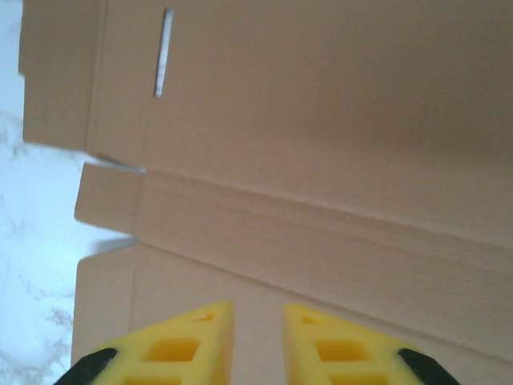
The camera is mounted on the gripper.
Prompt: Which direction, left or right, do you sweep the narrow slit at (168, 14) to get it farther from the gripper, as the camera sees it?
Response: left

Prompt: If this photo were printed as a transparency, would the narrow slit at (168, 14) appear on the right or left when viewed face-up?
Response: left

